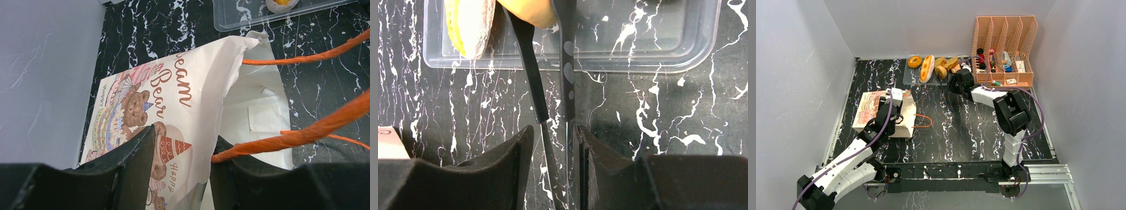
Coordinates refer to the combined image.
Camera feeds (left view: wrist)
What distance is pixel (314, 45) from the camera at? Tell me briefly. The estimated depth of pixel (314, 45) from the camera is 31.9 centimetres.
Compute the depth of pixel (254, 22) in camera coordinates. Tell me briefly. Measured from the camera, pixel (254, 22) is 37.5 centimetres away.
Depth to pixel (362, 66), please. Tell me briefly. The depth of pixel (362, 66) is 28.3 centimetres.
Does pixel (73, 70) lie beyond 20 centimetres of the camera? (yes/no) yes
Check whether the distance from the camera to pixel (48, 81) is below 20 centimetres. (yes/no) no
